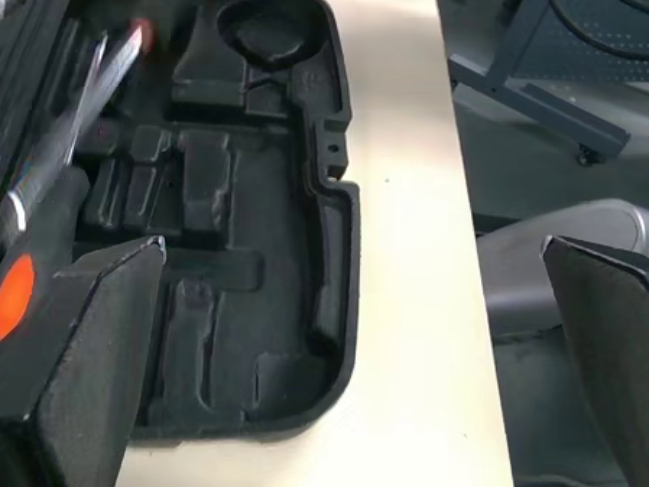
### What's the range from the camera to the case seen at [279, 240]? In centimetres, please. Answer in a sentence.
That's 23.6 cm.

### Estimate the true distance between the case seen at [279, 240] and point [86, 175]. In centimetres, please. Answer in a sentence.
I get 8.1 cm.

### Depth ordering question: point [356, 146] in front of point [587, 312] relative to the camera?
no

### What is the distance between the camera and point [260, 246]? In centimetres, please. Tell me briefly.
Maybe 23.3 cm.

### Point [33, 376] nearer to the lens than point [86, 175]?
yes

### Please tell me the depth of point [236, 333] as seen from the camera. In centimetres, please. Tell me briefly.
Close to 21.2 cm.

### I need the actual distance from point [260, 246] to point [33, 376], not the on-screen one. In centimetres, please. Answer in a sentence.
They're about 17.3 cm apart.

